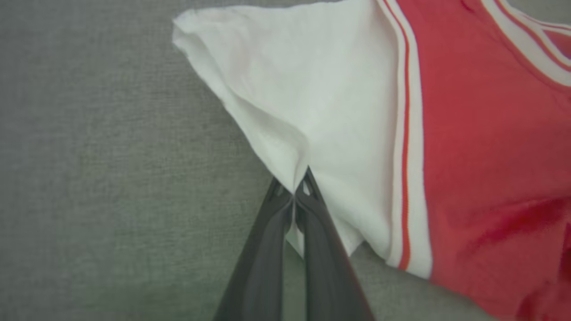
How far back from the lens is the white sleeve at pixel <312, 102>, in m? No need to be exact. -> Approximately 0.11m.
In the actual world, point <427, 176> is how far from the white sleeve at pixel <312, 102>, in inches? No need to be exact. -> Somewhere around 3in.
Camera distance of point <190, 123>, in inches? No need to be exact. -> It's 4in away.
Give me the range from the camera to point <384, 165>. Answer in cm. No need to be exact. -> Around 11cm.
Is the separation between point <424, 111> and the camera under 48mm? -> no
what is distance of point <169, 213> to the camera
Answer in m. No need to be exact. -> Its depth is about 0.10m.
